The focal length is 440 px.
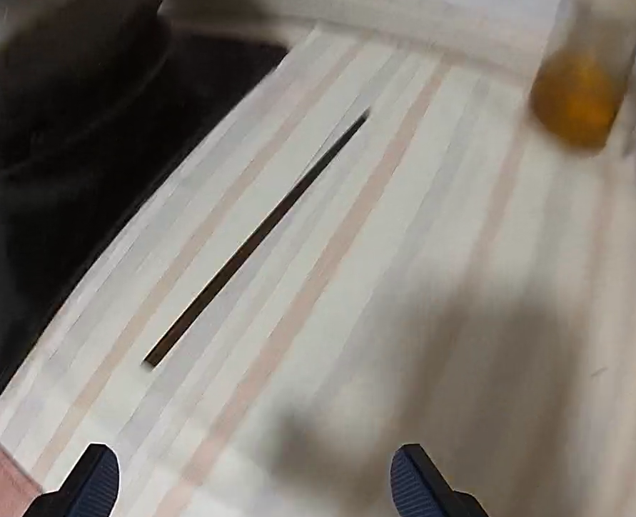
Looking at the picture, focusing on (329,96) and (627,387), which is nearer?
(627,387)

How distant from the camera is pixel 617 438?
0.652ft

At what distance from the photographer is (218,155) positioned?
327 millimetres

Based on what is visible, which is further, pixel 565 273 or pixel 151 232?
pixel 151 232

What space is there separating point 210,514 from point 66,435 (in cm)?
10.5

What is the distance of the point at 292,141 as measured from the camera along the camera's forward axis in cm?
32.9

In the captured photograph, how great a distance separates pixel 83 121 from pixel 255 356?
21.0 cm

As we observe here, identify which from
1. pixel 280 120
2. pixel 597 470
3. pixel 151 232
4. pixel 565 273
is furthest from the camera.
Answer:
pixel 280 120

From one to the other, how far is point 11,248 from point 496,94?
1.423 ft

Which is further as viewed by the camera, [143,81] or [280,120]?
[280,120]

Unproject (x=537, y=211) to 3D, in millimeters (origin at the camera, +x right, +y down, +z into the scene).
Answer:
(156, -38, 283)

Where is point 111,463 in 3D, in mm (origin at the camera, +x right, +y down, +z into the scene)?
(-53, 52, 94)

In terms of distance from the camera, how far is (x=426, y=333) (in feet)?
0.79

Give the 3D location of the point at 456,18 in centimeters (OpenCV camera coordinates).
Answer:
(13.7, -23.1, 35.8)

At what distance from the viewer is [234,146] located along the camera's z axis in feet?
1.09

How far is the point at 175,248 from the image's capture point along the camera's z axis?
28.4 cm

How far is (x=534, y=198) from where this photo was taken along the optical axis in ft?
0.95

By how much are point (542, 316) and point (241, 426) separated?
0.19 m

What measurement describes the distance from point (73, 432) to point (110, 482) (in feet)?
0.54

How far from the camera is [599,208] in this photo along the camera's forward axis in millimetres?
284

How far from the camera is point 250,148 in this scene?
329 mm

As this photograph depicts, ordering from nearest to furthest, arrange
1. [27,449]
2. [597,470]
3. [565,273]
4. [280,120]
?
[597,470] < [27,449] < [565,273] < [280,120]

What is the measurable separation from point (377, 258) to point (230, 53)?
0.918 ft
